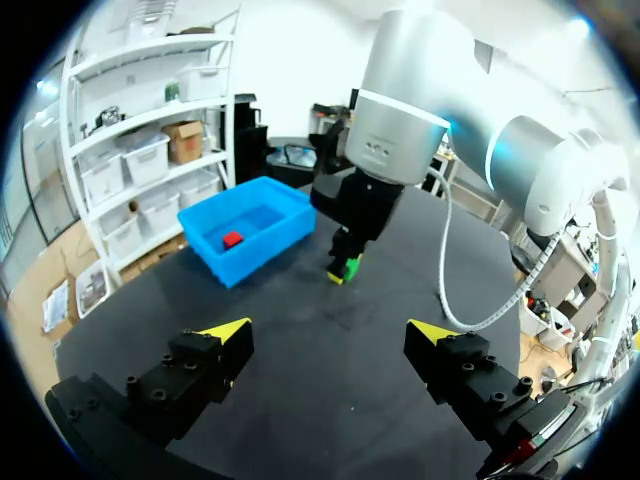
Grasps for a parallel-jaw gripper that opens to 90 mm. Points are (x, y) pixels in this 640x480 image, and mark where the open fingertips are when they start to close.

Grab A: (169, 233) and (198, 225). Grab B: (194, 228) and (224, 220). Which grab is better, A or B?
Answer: A

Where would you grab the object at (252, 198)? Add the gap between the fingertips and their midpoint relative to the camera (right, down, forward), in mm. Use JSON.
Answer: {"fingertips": [[193, 264], [214, 245]], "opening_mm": 51, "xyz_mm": [-197, 16, 292]}

